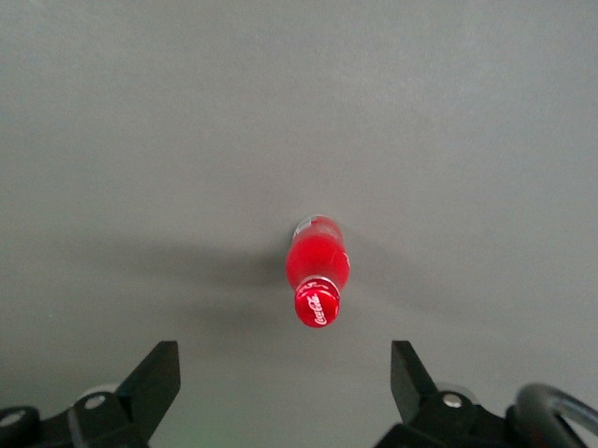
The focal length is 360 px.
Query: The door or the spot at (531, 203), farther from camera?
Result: not in frame
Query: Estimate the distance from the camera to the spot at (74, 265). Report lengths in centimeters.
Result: 39.8
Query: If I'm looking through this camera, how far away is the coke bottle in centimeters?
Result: 23.5
